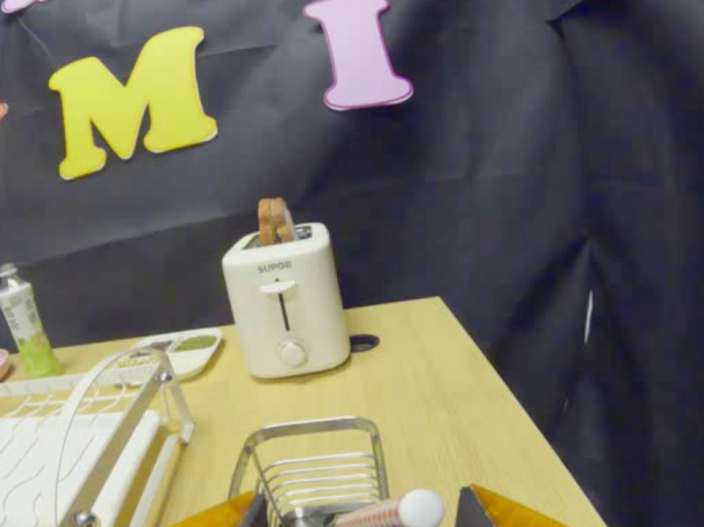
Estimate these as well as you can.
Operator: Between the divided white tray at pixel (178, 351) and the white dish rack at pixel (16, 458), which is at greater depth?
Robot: The divided white tray.
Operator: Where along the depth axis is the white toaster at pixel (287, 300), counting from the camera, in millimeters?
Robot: Roughly 450 mm.
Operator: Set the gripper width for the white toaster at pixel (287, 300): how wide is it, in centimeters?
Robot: Roughly 12.2 cm.
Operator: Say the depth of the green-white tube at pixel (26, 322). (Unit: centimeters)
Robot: Roughly 52.3 cm.
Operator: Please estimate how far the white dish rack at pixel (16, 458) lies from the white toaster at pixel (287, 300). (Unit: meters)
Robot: Roughly 0.361 m.
